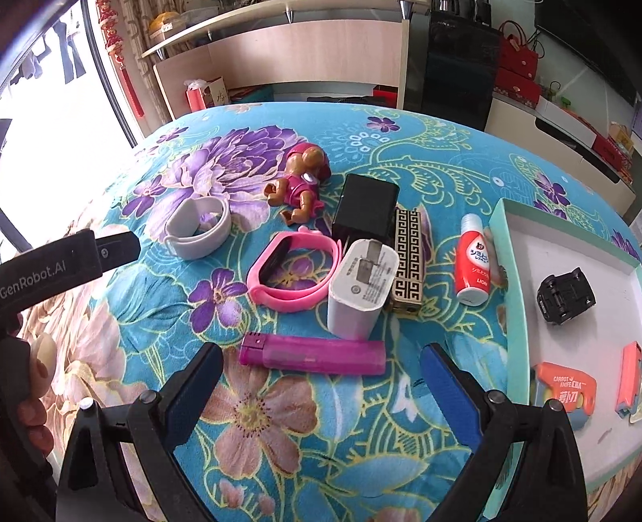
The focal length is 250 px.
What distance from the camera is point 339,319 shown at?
122 mm

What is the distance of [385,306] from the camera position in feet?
0.491

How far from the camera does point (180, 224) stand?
17.1 centimetres

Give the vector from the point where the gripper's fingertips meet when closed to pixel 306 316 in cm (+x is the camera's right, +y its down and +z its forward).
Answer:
(-0.9, -1.2, 1.9)

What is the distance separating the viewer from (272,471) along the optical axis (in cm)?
9.9

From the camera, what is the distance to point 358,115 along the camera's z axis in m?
0.281

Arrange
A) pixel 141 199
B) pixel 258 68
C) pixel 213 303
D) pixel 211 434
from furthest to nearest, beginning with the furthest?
pixel 258 68 → pixel 141 199 → pixel 213 303 → pixel 211 434

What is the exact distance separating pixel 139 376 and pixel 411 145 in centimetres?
33.5

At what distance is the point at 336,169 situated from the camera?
223 millimetres

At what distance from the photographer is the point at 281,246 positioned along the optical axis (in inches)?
6.33

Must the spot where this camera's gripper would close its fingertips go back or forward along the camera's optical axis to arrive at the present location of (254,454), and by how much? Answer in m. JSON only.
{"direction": "back", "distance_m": 0.025}

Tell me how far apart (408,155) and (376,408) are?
0.785ft

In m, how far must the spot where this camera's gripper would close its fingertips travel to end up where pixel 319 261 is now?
0.063

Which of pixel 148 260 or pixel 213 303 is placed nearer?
pixel 213 303

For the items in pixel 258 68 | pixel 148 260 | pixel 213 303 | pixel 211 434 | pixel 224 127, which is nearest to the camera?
pixel 211 434

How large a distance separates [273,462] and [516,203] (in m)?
0.253

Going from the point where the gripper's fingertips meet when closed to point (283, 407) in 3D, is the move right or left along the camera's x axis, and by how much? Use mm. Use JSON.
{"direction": "left", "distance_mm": 21}

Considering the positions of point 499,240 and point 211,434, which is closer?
point 211,434

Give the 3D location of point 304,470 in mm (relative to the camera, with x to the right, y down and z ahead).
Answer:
(-8, 101, 99)

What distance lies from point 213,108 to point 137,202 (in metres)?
0.296

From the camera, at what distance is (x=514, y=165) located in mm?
219

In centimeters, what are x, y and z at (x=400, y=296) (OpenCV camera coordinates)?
(4.7, 1.2, 13.8)

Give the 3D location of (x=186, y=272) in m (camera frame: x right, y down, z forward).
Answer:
(-0.103, -0.003, 0.170)

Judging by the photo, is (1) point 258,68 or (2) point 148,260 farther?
(1) point 258,68

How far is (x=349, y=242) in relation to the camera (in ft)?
0.537

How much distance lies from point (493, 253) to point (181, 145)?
0.428 metres

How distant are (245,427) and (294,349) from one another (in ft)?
0.176
